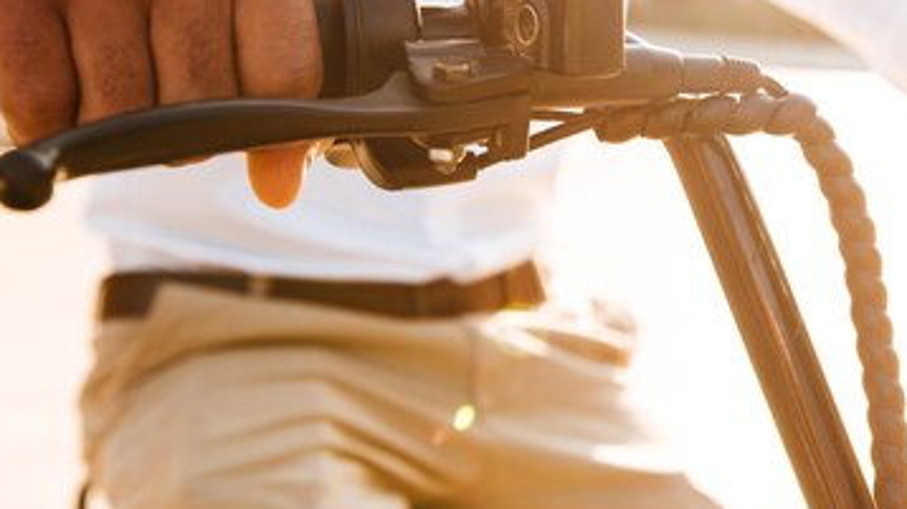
Please estimate how far the brown leather belt @ 333,295 lies from the surface at 203,383. Measure in centimeters. Round it. Number only. 11
Looking at this photo, would you say the brown leather belt is nearer to the camera than the black brake lever @ 236,132? No
Would you say the surface at 437,310 sits under 200 cm away from the camera? Yes
Estimate how far from the lens the surface at 6,56 is. Measure in centimeters. Round it. Number only. 60
Measure how far the black brake lever @ 236,132 and the surface at 393,44 are from each other. Measure in centimeters. Round it. Number only. 8
depth from camera for the surface at 393,44
Measure in centimeters. Round it. Number only. 62
Tell me if the surface at 203,383 is beyond 240 cm from the camera. No
